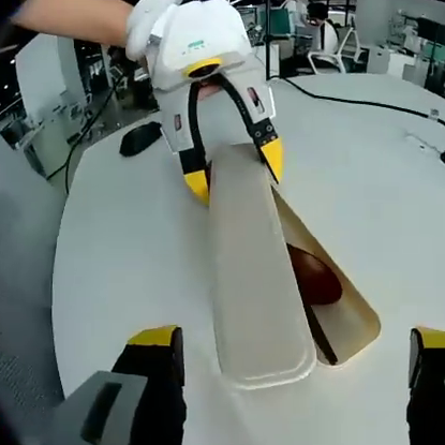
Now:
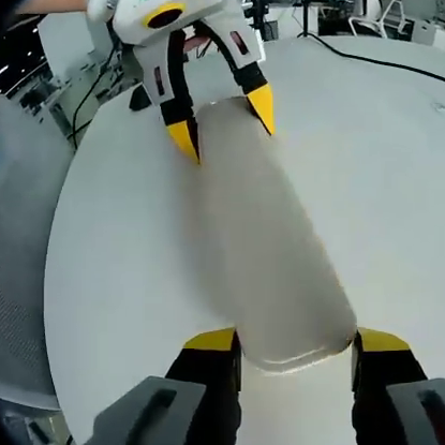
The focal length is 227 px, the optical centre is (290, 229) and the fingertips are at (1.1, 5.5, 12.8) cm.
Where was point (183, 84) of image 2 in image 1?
[198, 133]
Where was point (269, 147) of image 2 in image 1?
[277, 193]
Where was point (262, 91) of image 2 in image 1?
[273, 145]
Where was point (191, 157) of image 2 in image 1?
[205, 201]
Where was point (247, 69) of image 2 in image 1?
[261, 124]
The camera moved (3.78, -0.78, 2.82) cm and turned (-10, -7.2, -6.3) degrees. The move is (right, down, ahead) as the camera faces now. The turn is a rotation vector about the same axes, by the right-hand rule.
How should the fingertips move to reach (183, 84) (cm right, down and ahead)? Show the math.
Same point in image 1: (198, 133)
Lens distortion: too large to triangulate
Estimated depth ≈ 14.9 cm
Right of the camera ≈ -9.2 cm
Down from the camera ≈ -12.5 cm
From the fingertips = (right, down, depth) - fingertips = (-9.2, -12.5, 14.9) - (1.1, 5.5, 12.8) = (-10.3, -18.0, 2.1) cm
Between the fingers? no
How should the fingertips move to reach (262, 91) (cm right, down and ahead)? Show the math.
Same point in image 1: (273, 145)
Lens distortion: too large to triangulate
Estimated depth ≈ 16.1 cm
Right of the camera ≈ -2.4 cm
Down from the camera ≈ -11.4 cm
From the fingertips = (right, down, depth) - fingertips = (-2.4, -11.4, 16.1) - (1.1, 5.5, 12.8) = (-3.5, -16.9, 3.3) cm
Between the fingers? no
